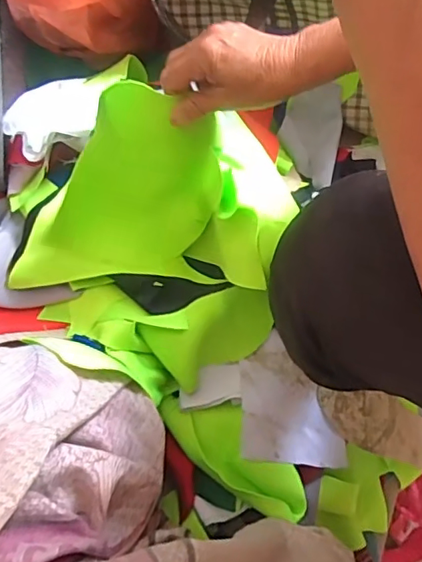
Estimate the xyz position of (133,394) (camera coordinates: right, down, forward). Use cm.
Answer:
(-6.3, 9.3, 47.9)

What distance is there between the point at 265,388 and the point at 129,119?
290 mm

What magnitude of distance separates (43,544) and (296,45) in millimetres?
385

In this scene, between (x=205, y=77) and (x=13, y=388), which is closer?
(x=205, y=77)

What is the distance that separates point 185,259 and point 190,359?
0.10 meters

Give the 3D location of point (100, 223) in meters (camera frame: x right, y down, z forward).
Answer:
(-0.103, -0.058, 0.506)

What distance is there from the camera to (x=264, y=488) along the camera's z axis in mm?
506

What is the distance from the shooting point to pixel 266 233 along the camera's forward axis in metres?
0.46

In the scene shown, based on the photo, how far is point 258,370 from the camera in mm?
542

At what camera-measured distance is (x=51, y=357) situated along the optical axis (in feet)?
1.51

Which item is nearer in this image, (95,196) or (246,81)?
(246,81)

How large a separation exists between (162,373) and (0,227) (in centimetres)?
22.8

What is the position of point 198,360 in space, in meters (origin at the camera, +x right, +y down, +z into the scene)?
(-0.009, 0.073, 0.526)

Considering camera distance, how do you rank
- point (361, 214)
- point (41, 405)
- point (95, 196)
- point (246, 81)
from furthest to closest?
point (95, 196) → point (41, 405) → point (246, 81) → point (361, 214)

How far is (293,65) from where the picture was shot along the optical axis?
1.195 feet

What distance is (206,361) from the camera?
537 millimetres

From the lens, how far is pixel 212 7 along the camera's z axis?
1.969 feet

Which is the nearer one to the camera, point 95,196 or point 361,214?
point 361,214

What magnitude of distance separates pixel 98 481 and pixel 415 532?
484mm

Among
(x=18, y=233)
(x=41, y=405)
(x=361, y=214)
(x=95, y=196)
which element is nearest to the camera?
(x=361, y=214)

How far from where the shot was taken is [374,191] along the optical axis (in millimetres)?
238

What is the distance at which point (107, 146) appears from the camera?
0.47 meters

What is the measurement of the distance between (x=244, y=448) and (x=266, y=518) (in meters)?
0.06
